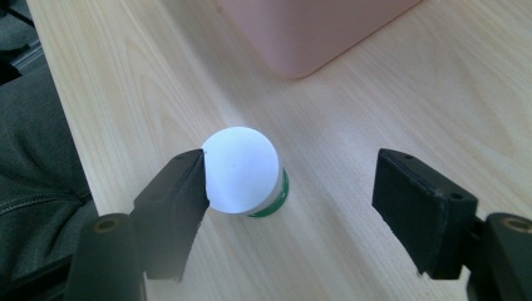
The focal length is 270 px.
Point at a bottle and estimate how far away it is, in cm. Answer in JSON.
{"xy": [244, 169], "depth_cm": 12.2}
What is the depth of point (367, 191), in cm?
16.4
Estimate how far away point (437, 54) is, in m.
0.180
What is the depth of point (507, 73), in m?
0.169
